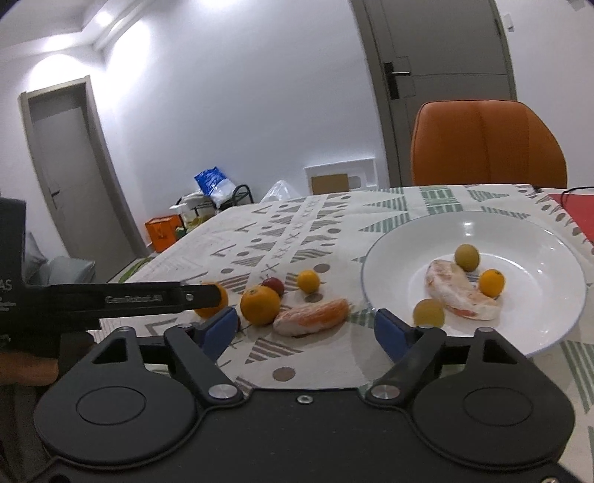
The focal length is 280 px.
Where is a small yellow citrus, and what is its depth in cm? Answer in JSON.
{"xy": [309, 281], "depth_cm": 28.1}
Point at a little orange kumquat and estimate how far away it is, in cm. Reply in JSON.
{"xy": [492, 282], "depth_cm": 19.4}
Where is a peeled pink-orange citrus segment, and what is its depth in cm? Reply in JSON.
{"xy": [312, 318], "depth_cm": 22.8}
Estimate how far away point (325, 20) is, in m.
1.260
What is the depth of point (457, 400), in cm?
4.8
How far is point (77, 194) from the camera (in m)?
1.918
